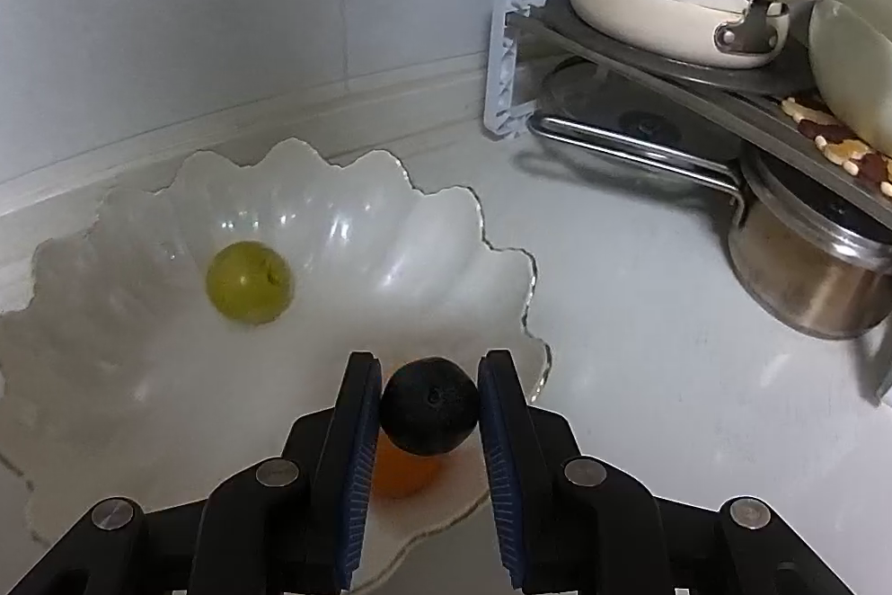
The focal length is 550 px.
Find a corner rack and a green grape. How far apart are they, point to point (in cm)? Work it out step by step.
Corner rack: at (736, 86), depth ~ 30.6 cm
Green grape: at (248, 281), depth ~ 29.1 cm
Gap across the image ~ 31.6 cm
Depth gap = 30.6 - 29.1 = 1.5 cm
Total distance = sqrt(gap across the image**2 + depth gap**2) = sqrt(31.6**2 + 1.5**2) = 31.6 cm
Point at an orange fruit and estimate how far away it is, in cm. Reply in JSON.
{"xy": [408, 477], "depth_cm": 21.6}
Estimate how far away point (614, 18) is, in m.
0.341
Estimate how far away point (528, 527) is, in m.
0.064
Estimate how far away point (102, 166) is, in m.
0.375
